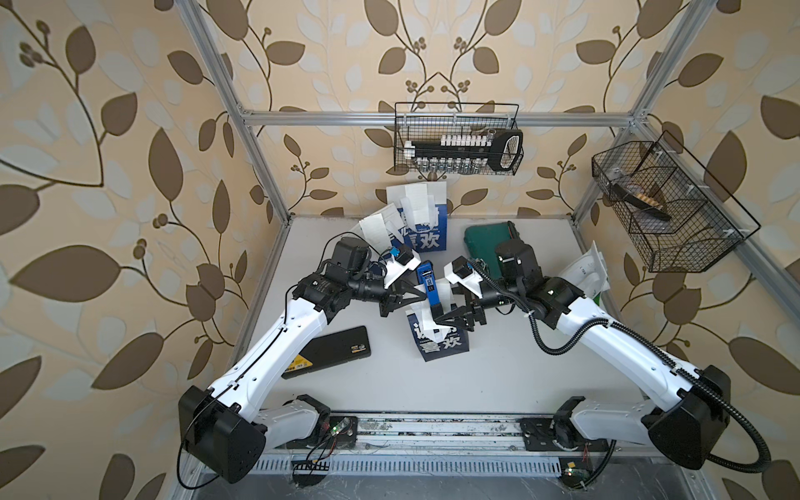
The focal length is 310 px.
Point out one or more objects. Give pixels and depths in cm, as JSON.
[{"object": "large blue white tote bag", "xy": [424, 238], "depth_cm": 106.4}, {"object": "black socket tool set", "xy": [503, 150], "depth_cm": 85.5}, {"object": "dark brush in basket", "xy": [646, 202], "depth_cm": 76.5}]
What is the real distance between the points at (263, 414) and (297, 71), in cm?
83.5
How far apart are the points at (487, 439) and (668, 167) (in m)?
0.827
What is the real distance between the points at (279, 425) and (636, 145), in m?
1.170
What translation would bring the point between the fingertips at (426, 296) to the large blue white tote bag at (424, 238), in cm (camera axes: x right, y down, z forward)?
1.1, -14.1, 38.4
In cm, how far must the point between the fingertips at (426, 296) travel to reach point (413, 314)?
7.6
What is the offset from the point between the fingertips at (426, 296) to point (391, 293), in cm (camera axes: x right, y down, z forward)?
-7.1, -1.8, -7.8
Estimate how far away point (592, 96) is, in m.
0.898
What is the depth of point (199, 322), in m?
0.789
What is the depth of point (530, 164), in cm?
105.9
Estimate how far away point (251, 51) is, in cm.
81.3
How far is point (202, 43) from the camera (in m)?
0.772
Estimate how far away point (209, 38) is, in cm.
78.2
